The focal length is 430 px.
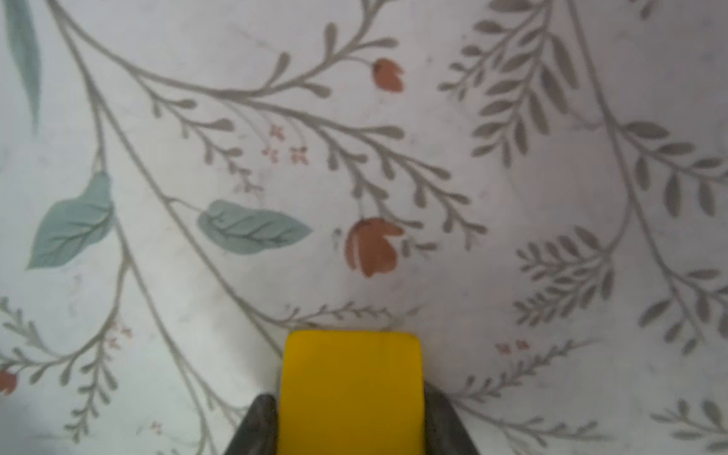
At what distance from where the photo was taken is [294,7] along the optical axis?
75 mm

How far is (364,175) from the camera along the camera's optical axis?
3.35 inches

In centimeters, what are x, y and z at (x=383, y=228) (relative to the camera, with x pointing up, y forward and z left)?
(0.0, 8.9, -0.4)

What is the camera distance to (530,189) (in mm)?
83

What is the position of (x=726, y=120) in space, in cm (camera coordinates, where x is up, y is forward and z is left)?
(1.8, 7.6, -6.4)

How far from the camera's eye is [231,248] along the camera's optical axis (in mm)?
93

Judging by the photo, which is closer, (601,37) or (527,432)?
(601,37)

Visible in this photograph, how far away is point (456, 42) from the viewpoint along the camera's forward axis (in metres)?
0.07

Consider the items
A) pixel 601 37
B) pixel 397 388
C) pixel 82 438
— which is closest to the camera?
pixel 601 37

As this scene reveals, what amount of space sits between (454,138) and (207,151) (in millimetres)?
49

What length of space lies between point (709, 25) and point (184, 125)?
0.319ft

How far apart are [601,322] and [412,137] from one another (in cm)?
5.3

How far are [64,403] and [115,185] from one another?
0.06 m

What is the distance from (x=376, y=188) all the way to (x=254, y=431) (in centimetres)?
4.9

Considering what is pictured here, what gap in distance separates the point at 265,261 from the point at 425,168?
0.04 metres

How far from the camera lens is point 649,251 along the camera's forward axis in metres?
0.09

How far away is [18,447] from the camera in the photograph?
11.9cm

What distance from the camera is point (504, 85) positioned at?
0.252ft

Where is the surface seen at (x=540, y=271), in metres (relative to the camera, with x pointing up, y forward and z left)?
(-0.008, 0.089, -0.035)

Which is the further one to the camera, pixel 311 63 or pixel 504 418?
pixel 504 418

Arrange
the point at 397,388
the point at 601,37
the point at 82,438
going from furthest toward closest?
the point at 82,438 > the point at 397,388 > the point at 601,37

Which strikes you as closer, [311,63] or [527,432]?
[311,63]

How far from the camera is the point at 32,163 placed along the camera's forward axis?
90 millimetres
